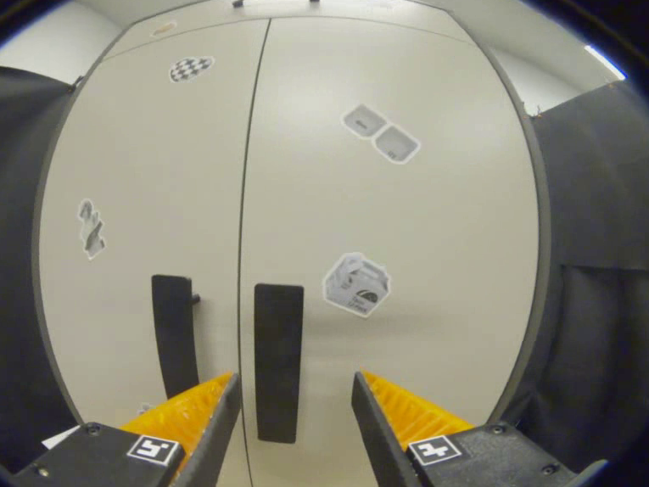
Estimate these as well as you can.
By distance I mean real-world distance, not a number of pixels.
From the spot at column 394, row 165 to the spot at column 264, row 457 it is 32.6 centimetres.
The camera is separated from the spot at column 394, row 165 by 19.7 centimetres.
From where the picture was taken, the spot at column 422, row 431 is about 7.7 centimetres away.
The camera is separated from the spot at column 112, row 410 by 17.6 centimetres.
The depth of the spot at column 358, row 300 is 19.2 centimetres.
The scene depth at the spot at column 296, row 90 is 20.1 centimetres.
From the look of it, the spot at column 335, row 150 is 19.7 centimetres from the camera.
